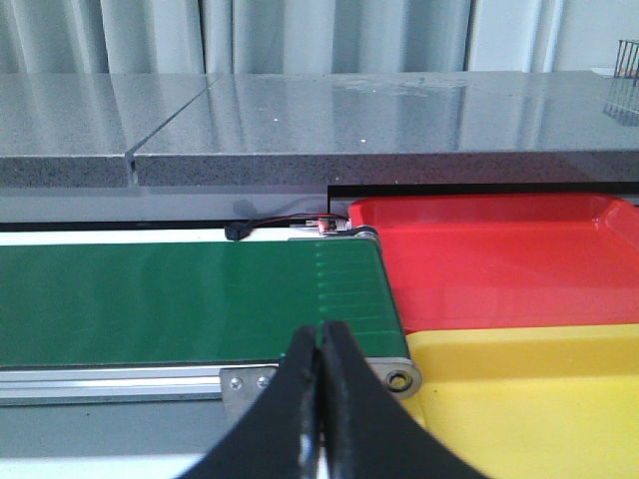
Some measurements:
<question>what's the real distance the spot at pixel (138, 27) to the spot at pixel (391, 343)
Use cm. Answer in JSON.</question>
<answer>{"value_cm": 107.7}</answer>
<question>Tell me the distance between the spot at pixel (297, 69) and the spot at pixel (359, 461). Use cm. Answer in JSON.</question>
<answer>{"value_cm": 119.0}</answer>
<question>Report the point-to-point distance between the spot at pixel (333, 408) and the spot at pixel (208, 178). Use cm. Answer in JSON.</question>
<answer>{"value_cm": 50.0}</answer>
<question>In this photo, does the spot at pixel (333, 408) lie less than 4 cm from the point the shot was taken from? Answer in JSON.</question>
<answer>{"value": false}</answer>
